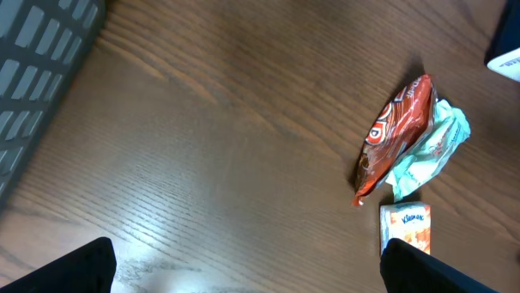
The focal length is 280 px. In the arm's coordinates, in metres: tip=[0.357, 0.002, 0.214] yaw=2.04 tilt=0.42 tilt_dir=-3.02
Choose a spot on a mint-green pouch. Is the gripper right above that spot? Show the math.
Mint-green pouch: at (421, 162)
Spot straight below the gripper: (216, 172)
Offset right in the picture: about 0.219 m
Offset up in the picture: about 0.014 m
Picture right, in the arm's axes = (cos(yaw), sin(yaw)) = (cos(2.04), sin(2.04)) = (-0.452, 0.892)
Picture up, in the arm's axes = (-sin(yaw), cos(yaw)) = (-0.892, -0.452)
Move = offset right * picture right + offset up * picture up = 0.219 * (-0.452, 0.892) + 0.014 * (-0.892, -0.452) = (-0.111, 0.189) m
New position = tip + move = (0.357, 0.002) + (-0.111, 0.189) = (0.246, 0.191) m
Distance to move = sqrt((-0.111)^2 + 0.189^2) = 0.219 m
Lined up (within 0.02 m)? 0.219 >= 0.02, so no
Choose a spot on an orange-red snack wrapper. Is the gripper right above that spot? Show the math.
Orange-red snack wrapper: at (404, 123)
Spot straight below the gripper: (216, 172)
Offset right in the picture: about 0.207 m
Offset up in the picture: about 0.057 m
Picture right, in the arm's axes = (cos(yaw), sin(yaw)) = (cos(2.04), sin(2.04)) = (-0.452, 0.892)
Picture up, in the arm's axes = (-sin(yaw), cos(yaw)) = (-0.892, -0.452)
Move = offset right * picture right + offset up * picture up = 0.207 * (-0.452, 0.892) + 0.057 * (-0.892, -0.452) = (-0.144, 0.159) m
New position = tip + move = (0.357, 0.002) + (-0.144, 0.159) = (0.213, 0.161) m
Distance to move = sqrt((-0.144)^2 + 0.159^2) = 0.215 m
Lined up (within 0.02 m)? 0.215 >= 0.02, so no
